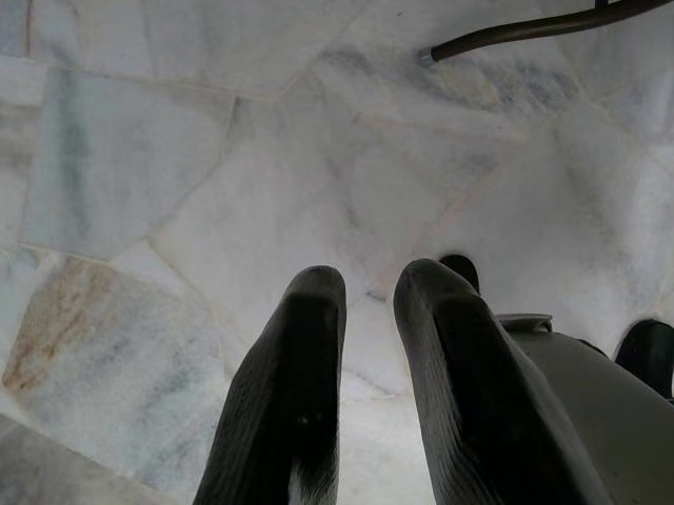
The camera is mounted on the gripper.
From the viewpoint of this photo, the pale marble floor at (211, 159) is 70.2 cm away.
In camera coordinates, the spot at pixel (84, 124) has a depth of 73.9 cm.
The z-distance from the camera to the spot at pixel (398, 438) is 66.1 cm.
The spot at pixel (152, 323) appears at a camera distance of 71.5 cm.
